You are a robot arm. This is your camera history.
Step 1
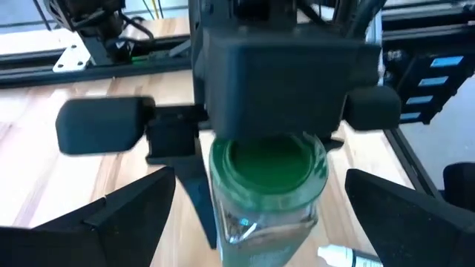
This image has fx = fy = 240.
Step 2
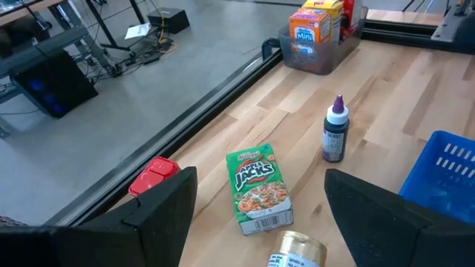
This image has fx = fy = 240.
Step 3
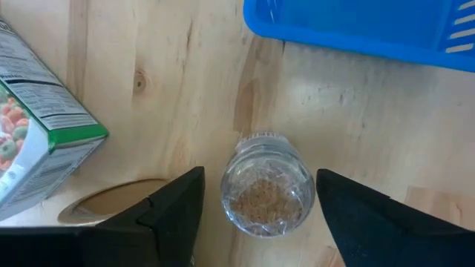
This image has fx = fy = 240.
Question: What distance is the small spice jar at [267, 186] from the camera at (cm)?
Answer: 8.9

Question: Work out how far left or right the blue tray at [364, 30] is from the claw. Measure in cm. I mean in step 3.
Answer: right: 5.8

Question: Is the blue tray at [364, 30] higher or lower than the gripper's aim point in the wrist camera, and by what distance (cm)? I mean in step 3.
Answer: up: 6.5

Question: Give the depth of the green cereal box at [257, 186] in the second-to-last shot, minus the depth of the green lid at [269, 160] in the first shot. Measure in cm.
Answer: 25.0

